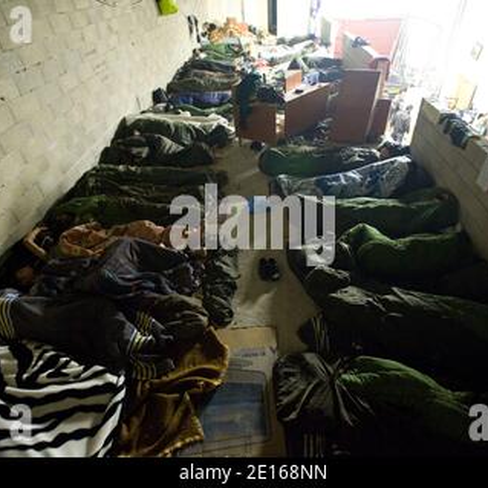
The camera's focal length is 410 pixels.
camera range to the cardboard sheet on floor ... 2.6 m
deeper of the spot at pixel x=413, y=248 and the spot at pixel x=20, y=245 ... the spot at pixel x=20, y=245
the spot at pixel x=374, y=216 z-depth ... 3.4 m
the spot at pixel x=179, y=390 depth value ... 2.6 m
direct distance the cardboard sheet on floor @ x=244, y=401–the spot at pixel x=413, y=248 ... 1.6 m
